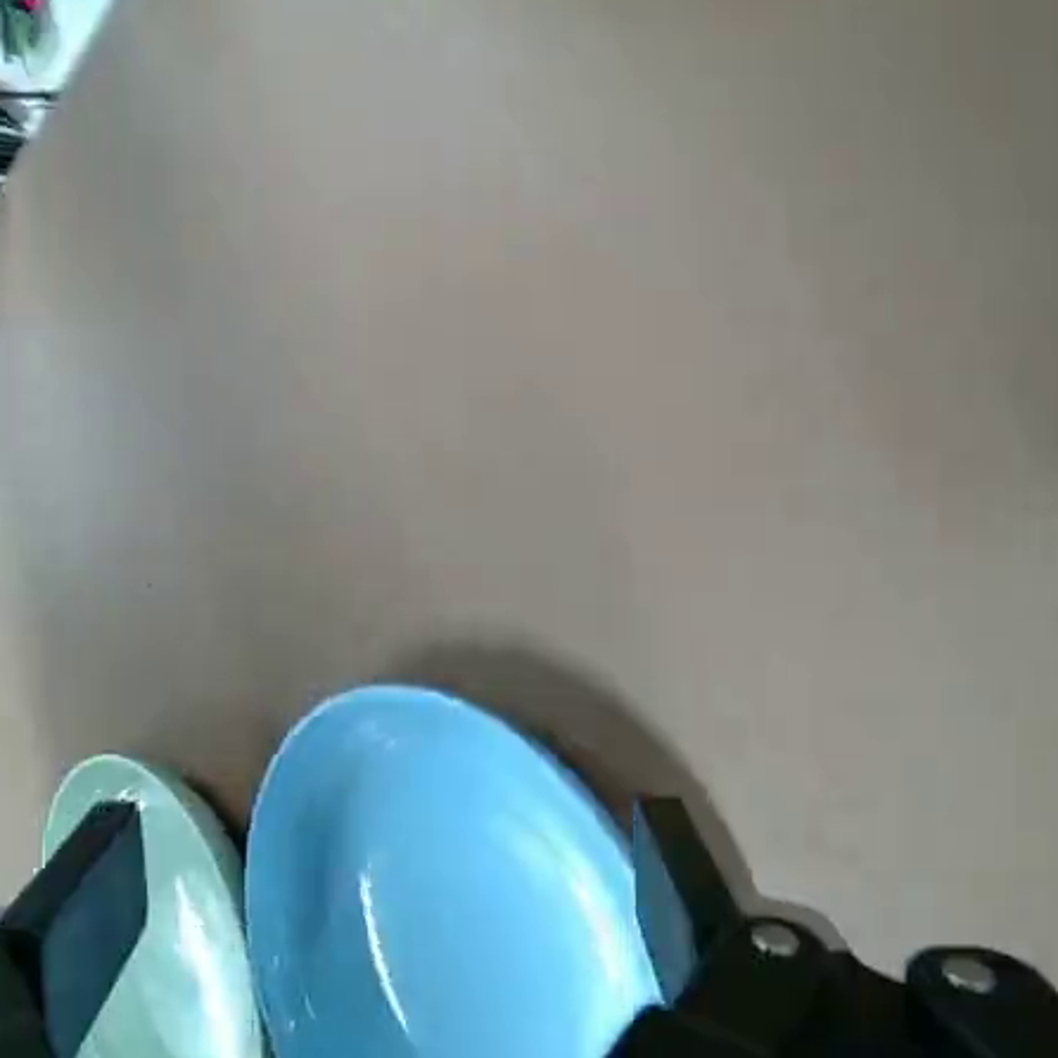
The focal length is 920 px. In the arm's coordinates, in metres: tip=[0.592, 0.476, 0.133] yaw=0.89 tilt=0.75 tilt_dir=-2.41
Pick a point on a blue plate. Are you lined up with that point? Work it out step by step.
Blue plate: pixel (440, 881)
Where the gripper would land if it went straight down: (743, 683)
Offset right in the image ≈ -0.102 m
Offset up in the image ≈ -0.080 m
Image right, in the arm's axes = (cos(yaw), sin(yaw)) = (cos(0.89), sin(0.89)) = (0.629, 0.777)
Image up, in the arm's axes = (-sin(yaw), cos(yaw)) = (-0.777, 0.629)
Move = offset right · image right + offset up · image up = -0.102 · (0.629, 0.777) + (-0.080) · (-0.777, 0.629) = (-0.002, -0.130) m
New position = tip + move = (0.592, 0.476) + (-0.002, -0.130) = (0.590, 0.346) m
Distance to move = √((-0.002)² + (-0.130)²) = 0.130 m
Lined up (within 0.02 m)? 0.130 ≥ 0.02, so no
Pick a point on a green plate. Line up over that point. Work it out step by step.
Green plate: pixel (183, 997)
Where the gripper would land if it went straight down: (743, 683)
Offset right in the image ≈ -0.247 m
Offset up in the image ≈ -0.172 m
Image right, in the arm's axes = (cos(yaw), sin(yaw)) = (cos(0.89), sin(0.89)) = (0.629, 0.777)
Image up, in the arm's axes = (-sin(yaw), cos(yaw)) = (-0.777, 0.629)
Move = offset right · image right + offset up · image up = -0.247 · (0.629, 0.777) + (-0.172) · (-0.777, 0.629) = (-0.022, -0.300) m
New position = tip + move = (0.592, 0.476) + (-0.022, -0.300) = (0.570, 0.176) m
Distance to move = √((-0.022)² + (-0.300)²) = 0.301 m
Lined up already (within 0.02 m)? 0.301 ≥ 0.02, so no
